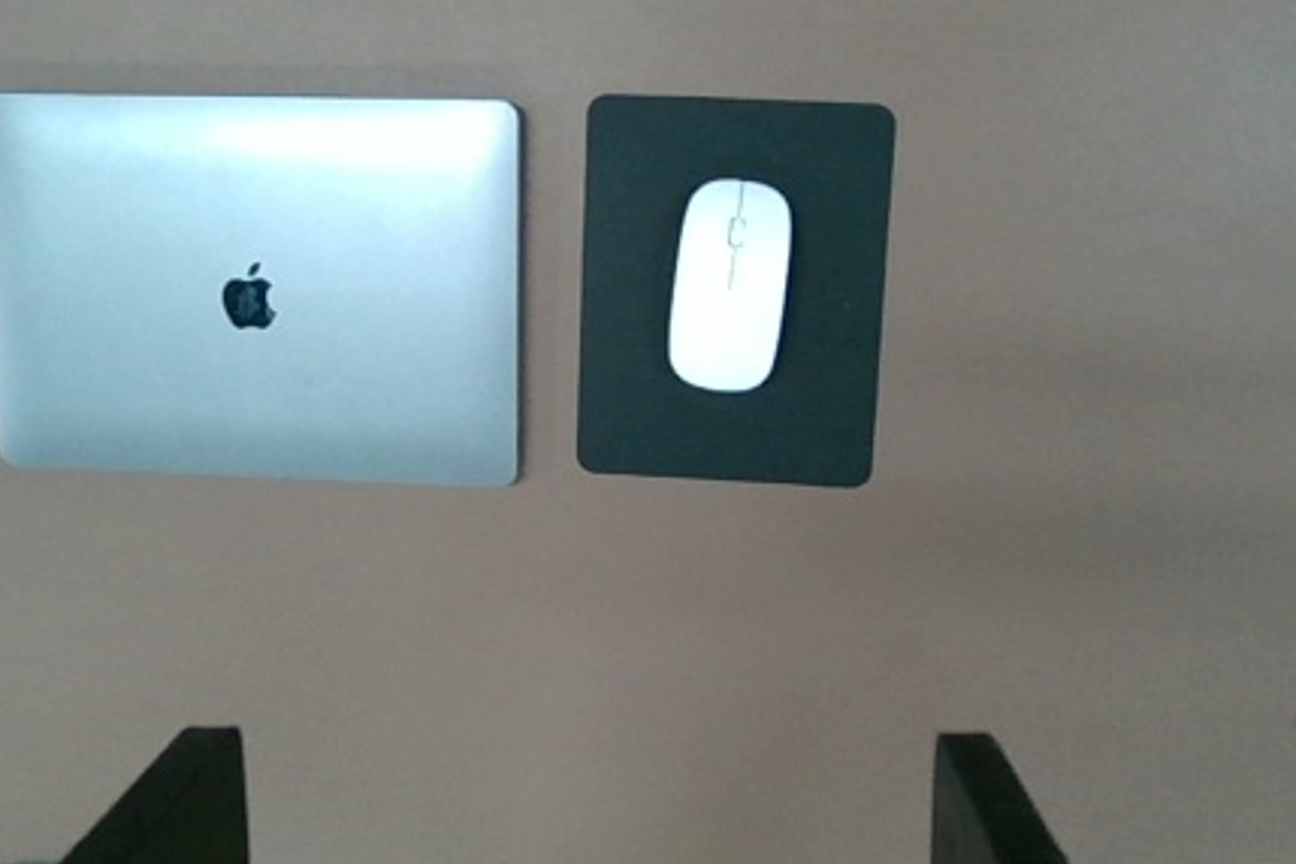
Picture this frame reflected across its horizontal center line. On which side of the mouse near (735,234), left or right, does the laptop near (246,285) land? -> left
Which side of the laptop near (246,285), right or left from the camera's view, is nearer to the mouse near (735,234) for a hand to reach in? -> right
